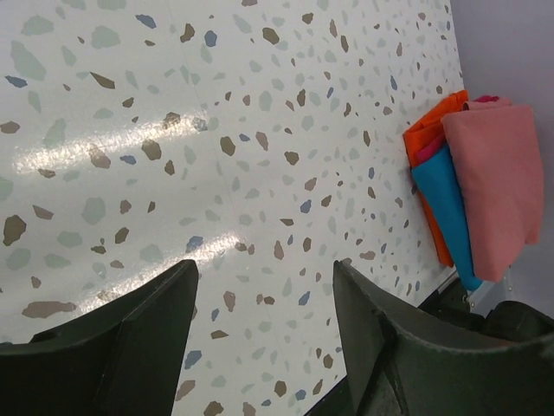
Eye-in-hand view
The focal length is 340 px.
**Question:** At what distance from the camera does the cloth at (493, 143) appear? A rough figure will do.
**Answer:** 46 cm or so.

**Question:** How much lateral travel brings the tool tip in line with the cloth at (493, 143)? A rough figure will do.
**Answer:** 30 cm to the right or so.

